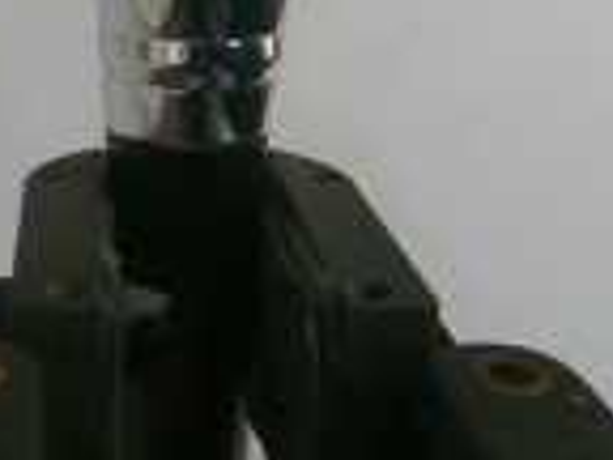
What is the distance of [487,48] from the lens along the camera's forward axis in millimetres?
296

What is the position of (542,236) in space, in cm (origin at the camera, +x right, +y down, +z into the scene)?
(6.0, 0.1, 26.6)

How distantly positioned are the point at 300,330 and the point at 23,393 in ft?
0.08

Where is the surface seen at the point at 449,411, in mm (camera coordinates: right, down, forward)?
(9, 12, 68)

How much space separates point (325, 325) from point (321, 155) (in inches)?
6.57

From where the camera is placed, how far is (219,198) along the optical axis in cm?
8.1

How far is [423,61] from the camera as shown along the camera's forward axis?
0.909ft

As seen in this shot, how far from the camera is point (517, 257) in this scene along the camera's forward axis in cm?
25.7

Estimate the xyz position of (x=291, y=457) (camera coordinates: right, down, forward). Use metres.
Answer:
(-0.002, 0.018, 0.077)

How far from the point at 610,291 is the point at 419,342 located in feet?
0.68

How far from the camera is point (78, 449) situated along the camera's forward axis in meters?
0.07

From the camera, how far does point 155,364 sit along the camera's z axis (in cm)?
8.6

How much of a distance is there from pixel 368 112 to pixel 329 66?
0.02 meters

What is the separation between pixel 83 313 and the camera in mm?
66

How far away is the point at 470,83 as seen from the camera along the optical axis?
11.16 inches

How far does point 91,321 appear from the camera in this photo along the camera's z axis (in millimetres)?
66
